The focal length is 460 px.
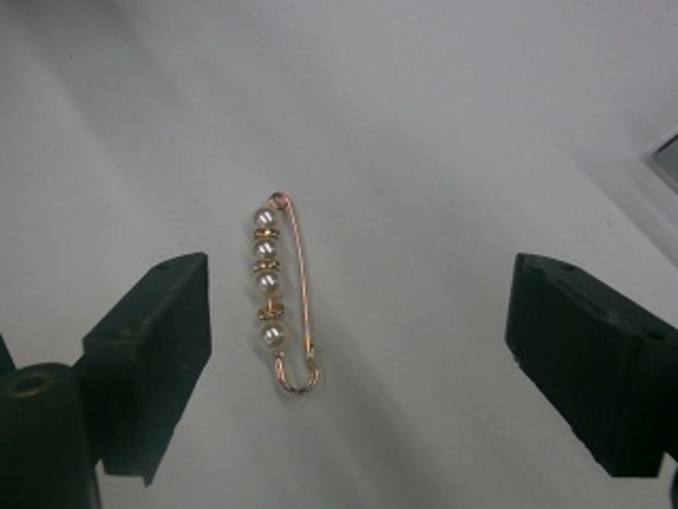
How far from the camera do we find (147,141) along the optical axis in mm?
192

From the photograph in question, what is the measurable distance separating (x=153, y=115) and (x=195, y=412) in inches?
4.93

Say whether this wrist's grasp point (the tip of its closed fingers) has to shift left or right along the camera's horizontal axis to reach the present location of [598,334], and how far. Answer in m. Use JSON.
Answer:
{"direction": "right", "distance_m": 0.038}

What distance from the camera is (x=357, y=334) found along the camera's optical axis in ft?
0.557

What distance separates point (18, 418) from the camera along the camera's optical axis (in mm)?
55

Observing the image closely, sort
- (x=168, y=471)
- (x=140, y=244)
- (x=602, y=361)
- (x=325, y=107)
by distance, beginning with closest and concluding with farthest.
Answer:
(x=602, y=361) → (x=168, y=471) → (x=140, y=244) → (x=325, y=107)

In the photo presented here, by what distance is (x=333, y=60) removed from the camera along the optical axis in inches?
8.21

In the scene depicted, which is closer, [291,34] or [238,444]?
[238,444]

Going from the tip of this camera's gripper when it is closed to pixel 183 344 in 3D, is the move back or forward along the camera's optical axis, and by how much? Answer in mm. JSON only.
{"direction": "back", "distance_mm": 29}

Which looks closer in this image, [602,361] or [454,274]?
[602,361]

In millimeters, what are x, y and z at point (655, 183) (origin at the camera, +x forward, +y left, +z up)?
(195, -130, 29)

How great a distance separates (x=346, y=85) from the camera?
0.204 metres

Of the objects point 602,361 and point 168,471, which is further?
point 168,471

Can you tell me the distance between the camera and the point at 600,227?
18.7cm

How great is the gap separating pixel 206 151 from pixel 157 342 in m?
0.135

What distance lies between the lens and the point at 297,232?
0.595 feet

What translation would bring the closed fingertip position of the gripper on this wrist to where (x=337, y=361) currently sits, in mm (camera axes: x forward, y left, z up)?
(54, 4, -32)

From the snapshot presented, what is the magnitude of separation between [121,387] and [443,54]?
0.200 metres

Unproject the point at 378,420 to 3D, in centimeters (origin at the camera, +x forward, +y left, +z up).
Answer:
(16.1, -1.3, -5.8)

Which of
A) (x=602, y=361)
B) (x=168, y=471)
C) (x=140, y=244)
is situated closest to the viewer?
(x=602, y=361)

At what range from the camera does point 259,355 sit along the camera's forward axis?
166mm

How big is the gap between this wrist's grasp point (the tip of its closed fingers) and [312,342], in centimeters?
6.2

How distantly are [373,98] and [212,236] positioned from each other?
0.302 feet

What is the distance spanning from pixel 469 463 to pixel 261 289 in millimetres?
94

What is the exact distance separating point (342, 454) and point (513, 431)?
60 millimetres

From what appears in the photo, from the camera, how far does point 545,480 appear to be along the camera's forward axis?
15.7 cm

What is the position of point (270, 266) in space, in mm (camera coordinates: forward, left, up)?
(174, 26, -4)
